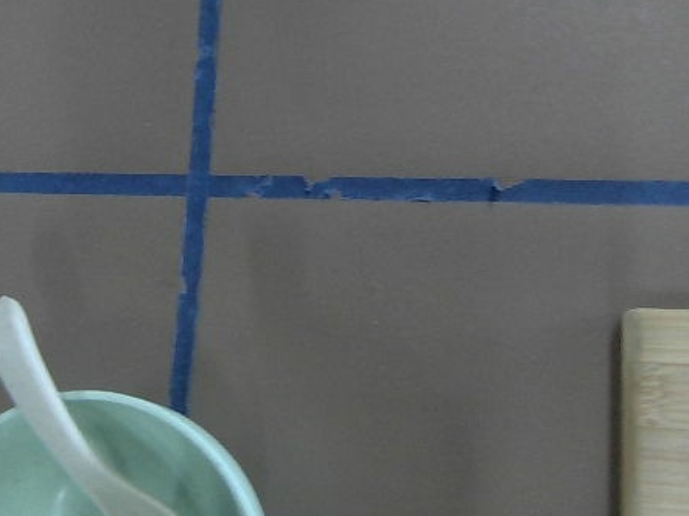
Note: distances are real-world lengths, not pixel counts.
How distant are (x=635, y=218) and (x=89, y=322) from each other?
0.23 metres

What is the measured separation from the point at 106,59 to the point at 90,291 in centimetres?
10.7

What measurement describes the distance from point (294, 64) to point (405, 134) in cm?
5.8

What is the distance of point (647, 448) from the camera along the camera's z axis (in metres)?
0.26

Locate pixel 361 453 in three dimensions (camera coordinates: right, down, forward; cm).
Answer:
(0.7, 7.9, 29.5)

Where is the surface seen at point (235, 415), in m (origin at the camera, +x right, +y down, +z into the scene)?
(-0.046, 0.066, 0.304)

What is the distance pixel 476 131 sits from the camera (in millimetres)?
299

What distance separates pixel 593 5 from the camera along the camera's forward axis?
296mm

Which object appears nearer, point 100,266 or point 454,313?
point 454,313

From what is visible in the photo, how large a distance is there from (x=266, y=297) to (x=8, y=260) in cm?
12.3

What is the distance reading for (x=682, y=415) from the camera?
0.26 m

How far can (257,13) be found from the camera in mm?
317

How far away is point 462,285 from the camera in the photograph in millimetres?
295

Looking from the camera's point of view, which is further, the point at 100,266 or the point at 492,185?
the point at 100,266

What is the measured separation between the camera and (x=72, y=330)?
1.040ft

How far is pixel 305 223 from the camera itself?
306 mm

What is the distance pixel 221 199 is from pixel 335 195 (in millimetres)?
50

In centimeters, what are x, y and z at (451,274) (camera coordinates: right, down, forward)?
(4.4, 0.7, 29.6)

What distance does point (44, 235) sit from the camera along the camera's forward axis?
0.32 metres

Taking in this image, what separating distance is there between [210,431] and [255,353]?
0.04m
